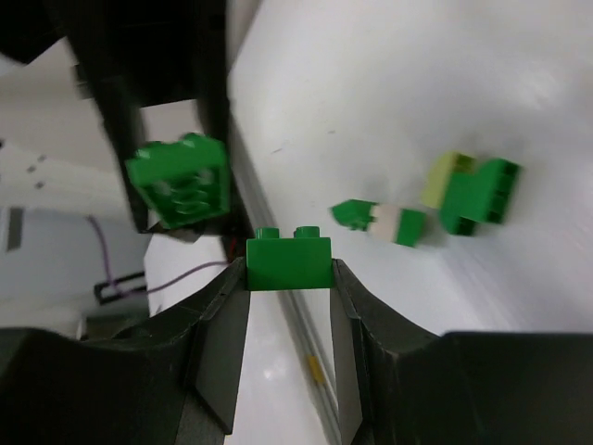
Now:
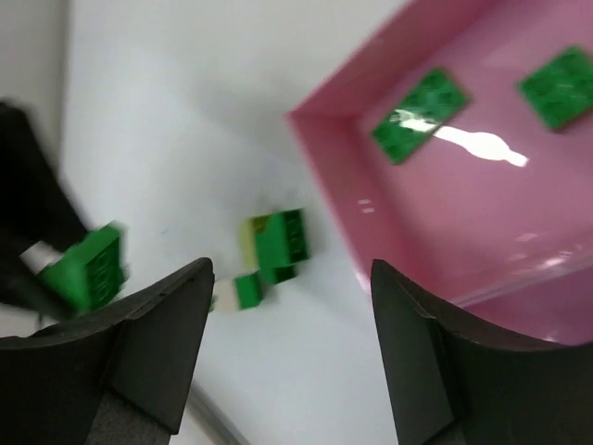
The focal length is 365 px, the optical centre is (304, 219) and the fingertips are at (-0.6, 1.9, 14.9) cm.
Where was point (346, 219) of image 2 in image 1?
out of view
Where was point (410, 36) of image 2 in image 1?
out of view
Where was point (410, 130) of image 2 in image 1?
out of view
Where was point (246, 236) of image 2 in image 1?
[442, 170]
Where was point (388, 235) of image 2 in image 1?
out of view
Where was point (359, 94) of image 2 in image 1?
out of view
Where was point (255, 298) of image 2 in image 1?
[414, 237]
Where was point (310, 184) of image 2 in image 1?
[551, 144]
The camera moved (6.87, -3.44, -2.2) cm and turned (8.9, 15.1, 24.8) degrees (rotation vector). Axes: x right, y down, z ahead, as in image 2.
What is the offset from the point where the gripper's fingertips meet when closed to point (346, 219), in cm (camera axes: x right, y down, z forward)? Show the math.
In image 1: out of view, so can't triangulate
Depth by eye ≈ 22.6 cm
Right of the camera = (x - centre x) * depth / focal length = (346 - 304) * 22.6 / 365 = 2.6 cm
Down from the camera = (y - centre y) * depth / focal length = (219 - 219) * 22.6 / 365 = 0.0 cm
Offset = (right, down, depth) - fingertips = (2.6, 0.0, 22.6) - (-0.6, 1.9, 14.9) = (3.2, -1.9, 7.7) cm
Is that point where the fingertips would close? no
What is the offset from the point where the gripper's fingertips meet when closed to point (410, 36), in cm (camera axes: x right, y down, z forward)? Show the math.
In image 1: out of view, so can't triangulate
Depth by eye ≈ 21.0 cm
Right of the camera ≈ 6.2 cm
Down from the camera ≈ -10.7 cm
Offset = (right, down, depth) - fingertips = (6.2, -10.7, 21.0) - (-0.6, 1.9, 14.9) = (6.8, -12.6, 6.1) cm
Is that point where the fingertips would close? no
